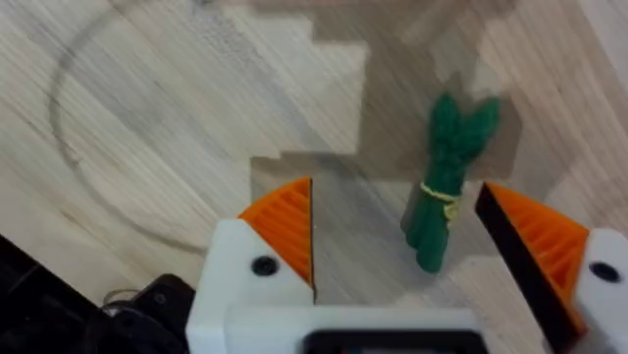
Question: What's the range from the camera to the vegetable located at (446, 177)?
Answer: ~200 millimeters.

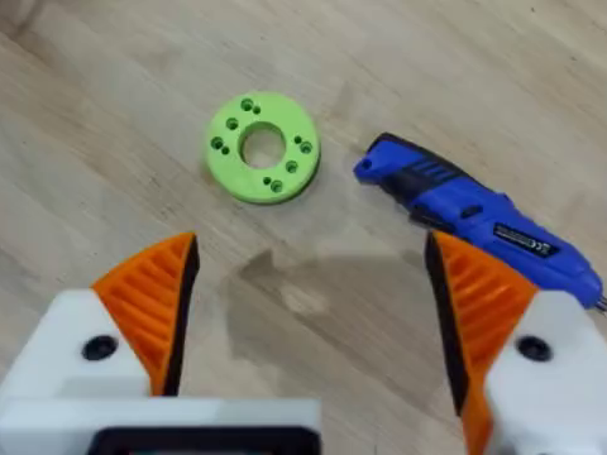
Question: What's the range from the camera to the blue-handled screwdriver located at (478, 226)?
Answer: ~336 millimeters.

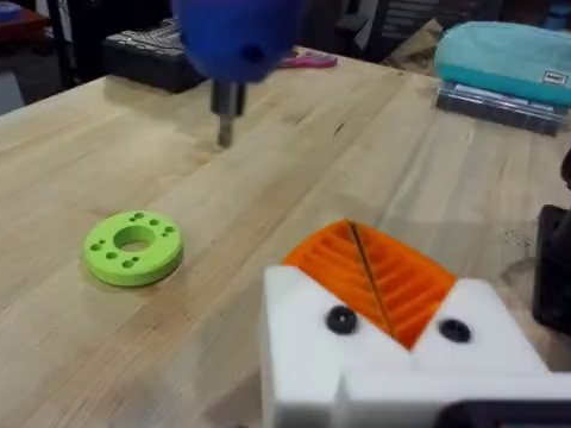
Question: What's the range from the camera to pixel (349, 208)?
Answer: ~507 millimeters.

